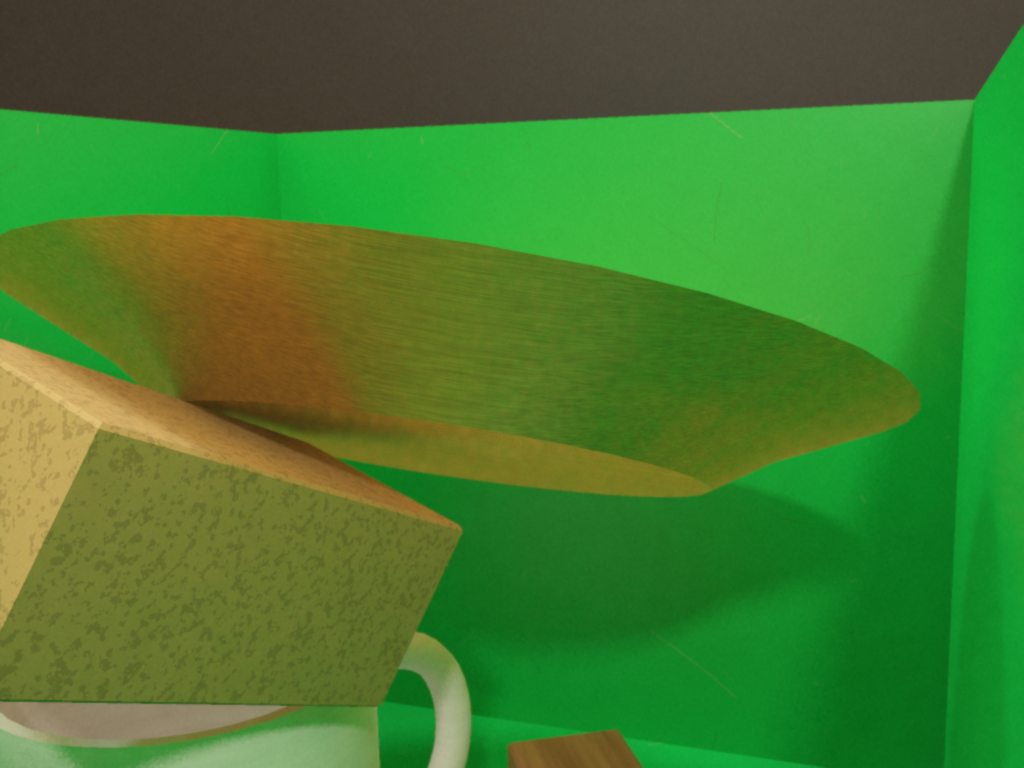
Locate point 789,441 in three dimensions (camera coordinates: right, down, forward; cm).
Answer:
(5.8, 1.2, 22.9)

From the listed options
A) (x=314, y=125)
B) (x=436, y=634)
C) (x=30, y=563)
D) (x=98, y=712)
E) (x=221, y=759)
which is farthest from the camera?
(x=314, y=125)

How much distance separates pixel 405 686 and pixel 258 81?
1.465ft

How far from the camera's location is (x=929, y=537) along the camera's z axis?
34.5 centimetres

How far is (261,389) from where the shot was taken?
20.1cm

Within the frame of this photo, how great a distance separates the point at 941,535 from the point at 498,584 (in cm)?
15.3

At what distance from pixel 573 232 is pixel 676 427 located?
0.175 m

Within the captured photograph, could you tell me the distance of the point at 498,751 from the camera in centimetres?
38.4

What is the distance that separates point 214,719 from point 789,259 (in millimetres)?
219

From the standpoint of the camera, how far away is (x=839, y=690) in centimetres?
36.3

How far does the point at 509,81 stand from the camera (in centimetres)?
68.6

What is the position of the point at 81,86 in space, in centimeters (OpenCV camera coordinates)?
(-28.9, -20.0, 73.4)

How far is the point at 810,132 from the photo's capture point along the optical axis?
1.106ft

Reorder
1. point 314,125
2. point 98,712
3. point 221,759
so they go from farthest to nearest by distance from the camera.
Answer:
point 314,125 > point 98,712 > point 221,759

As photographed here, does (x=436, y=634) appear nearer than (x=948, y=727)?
No

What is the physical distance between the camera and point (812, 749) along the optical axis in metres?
0.369

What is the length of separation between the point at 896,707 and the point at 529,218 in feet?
0.663

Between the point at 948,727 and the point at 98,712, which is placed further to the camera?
the point at 948,727

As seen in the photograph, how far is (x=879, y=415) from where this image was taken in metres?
0.227

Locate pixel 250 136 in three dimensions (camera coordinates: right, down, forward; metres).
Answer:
(-0.092, -0.087, 0.385)

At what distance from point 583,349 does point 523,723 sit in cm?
26.1

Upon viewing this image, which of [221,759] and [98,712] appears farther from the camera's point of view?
[98,712]

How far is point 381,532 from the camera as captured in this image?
0.687ft
